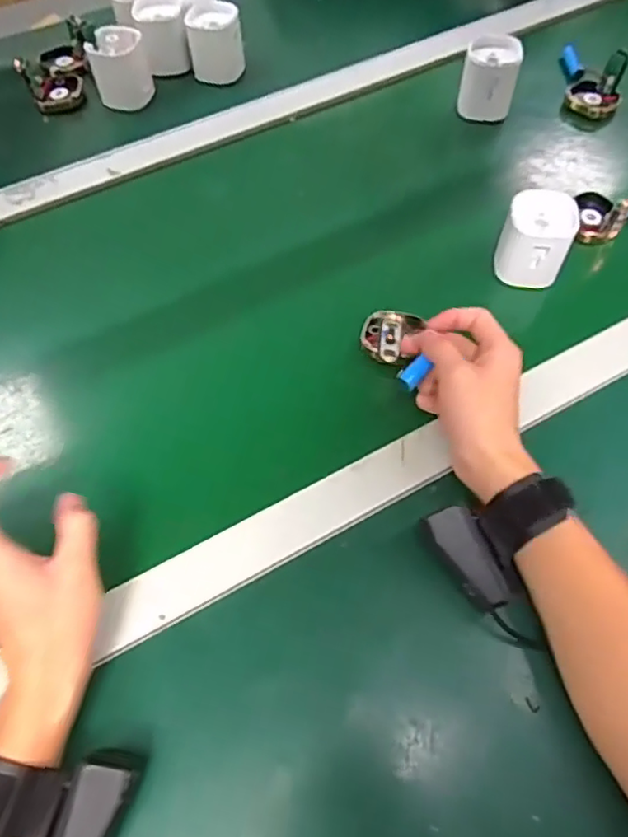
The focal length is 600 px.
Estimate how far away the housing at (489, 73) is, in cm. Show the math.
Endpoints: (498, 34), (481, 122)
Physical size ≈ 9.8 cm
Size in pixels = sqrt((498 - 481)^2 + (122 - 34)^2) = 90 px
Depth = focal length * physical size / size in pixels = 600 * 9.8 / 90 = 65.3 cm
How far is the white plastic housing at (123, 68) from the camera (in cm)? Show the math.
Endpoints: (107, 25), (130, 112)
Physical size ≈ 10.1 cm
Size in pixels = sqrt((130 - 107)^2 + (112 - 25)^2) = 90 px
Depth = focal length * physical size / size in pixels = 600 * 10.1 / 90 = 67.3 cm
